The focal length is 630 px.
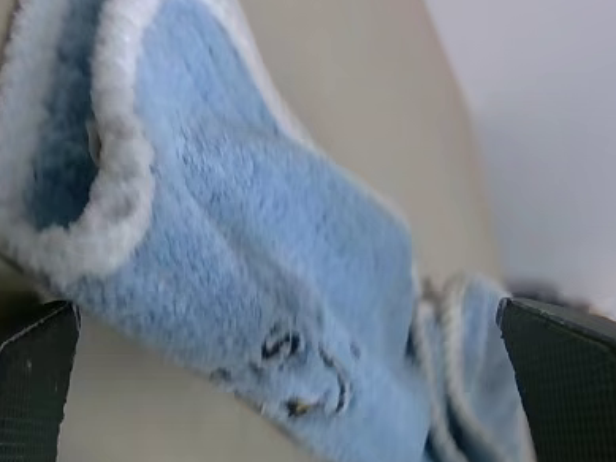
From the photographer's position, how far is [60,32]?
99 millimetres

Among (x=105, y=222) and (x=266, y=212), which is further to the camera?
(x=266, y=212)

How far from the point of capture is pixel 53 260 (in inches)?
3.27

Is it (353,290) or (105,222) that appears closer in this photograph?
(105,222)

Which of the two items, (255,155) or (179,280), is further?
(255,155)

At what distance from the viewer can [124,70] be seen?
96mm

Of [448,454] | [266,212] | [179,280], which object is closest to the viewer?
[179,280]

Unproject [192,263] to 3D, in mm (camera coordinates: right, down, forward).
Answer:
(-18, 5, 95)

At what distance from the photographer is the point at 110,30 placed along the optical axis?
0.324 ft

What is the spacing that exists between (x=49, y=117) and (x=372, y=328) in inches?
4.67

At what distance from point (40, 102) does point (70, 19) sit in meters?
0.018

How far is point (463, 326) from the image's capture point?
0.811 feet

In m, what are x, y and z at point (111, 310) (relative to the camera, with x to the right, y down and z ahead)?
(-0.028, 0.012, 0.088)

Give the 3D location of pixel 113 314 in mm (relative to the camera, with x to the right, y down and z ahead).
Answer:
(-28, 12, 88)

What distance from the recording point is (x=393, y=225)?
0.195 metres

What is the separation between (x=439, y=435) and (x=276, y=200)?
12.8 centimetres

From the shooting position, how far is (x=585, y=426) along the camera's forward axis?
3.14 inches

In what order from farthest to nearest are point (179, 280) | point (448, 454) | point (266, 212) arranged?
point (448, 454) > point (266, 212) > point (179, 280)

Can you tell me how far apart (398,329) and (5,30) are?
15.0 centimetres

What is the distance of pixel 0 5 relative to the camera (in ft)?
0.303

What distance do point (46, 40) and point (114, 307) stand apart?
4.4 cm

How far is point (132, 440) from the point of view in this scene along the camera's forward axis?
96mm
